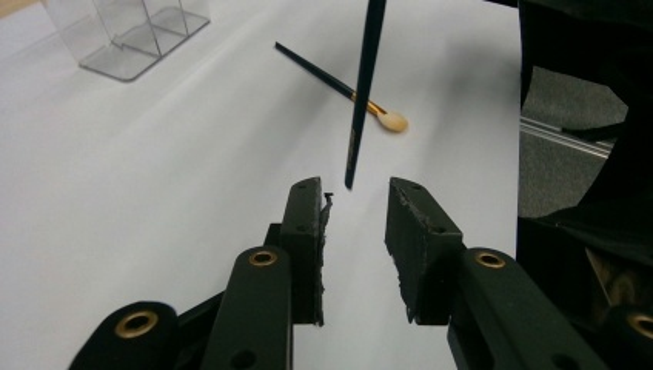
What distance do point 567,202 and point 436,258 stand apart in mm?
1289

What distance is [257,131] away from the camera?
0.266m

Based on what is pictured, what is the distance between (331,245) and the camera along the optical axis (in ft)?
0.696

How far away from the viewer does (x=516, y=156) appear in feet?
0.899

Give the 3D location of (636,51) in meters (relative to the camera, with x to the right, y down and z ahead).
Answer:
(0.290, -0.125, 0.311)

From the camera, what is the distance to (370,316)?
0.188 metres

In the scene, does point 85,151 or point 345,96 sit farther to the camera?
point 345,96

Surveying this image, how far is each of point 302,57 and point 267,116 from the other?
0.275ft

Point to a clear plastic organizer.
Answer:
(127, 30)

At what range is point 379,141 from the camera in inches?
10.66

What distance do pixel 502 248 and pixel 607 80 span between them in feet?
0.769

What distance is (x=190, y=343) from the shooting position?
62 mm

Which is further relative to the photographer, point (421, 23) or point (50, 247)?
point (421, 23)

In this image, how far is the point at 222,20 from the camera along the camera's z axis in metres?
0.360

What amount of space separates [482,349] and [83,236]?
22.4 centimetres

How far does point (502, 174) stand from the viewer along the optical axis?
10.25 inches

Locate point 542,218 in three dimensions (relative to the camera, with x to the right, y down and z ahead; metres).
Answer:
(0.259, 0.039, 0.398)

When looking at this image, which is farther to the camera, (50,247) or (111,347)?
(50,247)
